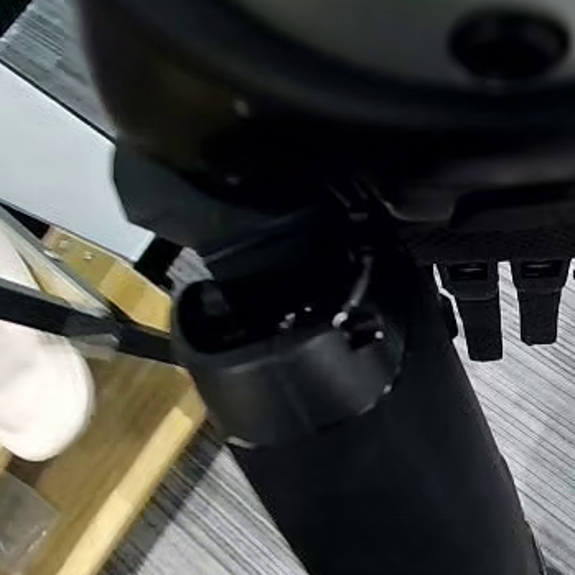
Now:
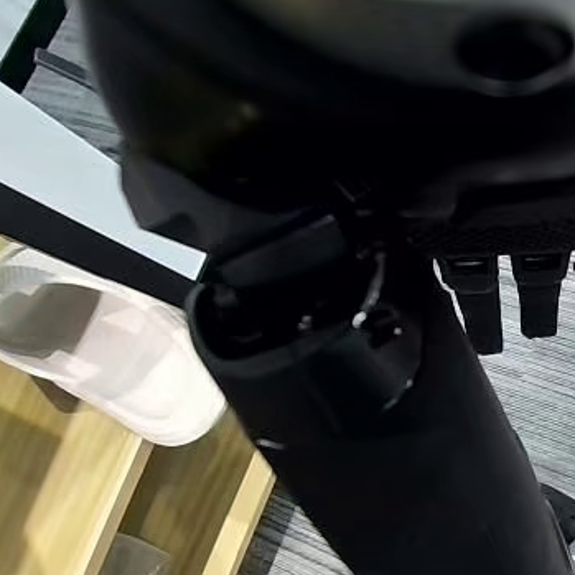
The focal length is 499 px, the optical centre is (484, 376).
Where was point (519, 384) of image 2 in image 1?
hidden
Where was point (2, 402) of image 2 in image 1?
out of view
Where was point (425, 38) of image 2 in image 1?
on the gripper
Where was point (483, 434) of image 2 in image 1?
on the gripper
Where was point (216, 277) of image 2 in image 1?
on the gripper
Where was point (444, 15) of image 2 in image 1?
on the gripper
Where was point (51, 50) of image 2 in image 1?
out of view
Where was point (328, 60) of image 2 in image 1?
on the gripper
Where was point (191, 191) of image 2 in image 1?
on the gripper
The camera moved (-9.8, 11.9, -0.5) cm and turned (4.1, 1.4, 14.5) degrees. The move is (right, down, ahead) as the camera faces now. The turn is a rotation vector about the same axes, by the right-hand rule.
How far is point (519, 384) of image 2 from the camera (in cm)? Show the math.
Match in image 1: hidden, so can't triangulate
Depth by eye ~ 62.5 cm
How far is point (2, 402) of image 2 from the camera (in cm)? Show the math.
Match in image 1: out of view, so can't triangulate
Depth by eye ~ 40.9 cm
